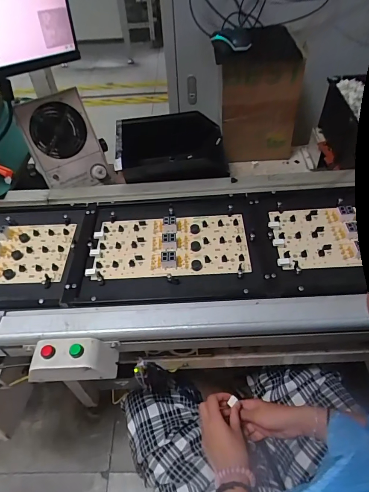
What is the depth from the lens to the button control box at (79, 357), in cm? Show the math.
Edge pixels: (31, 361), (118, 358)
True size across the line of sight ≈ 12.1 cm
Size in pixels = √((118 - 31)² + (361 - 358)²) = 87 px
Focal length ≈ 330 px
Depth = focal length · true size / size in pixels = 330 · 12.1 / 87 = 45.9 cm
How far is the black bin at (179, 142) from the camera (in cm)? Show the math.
Edge pixels: (115, 153), (223, 145)
True size across the line of sight ≈ 24.3 cm
Size in pixels = √((223 - 115)² + (153 - 145)²) = 108 px
Depth = focal length · true size / size in pixels = 330 · 24.3 / 108 = 74.2 cm
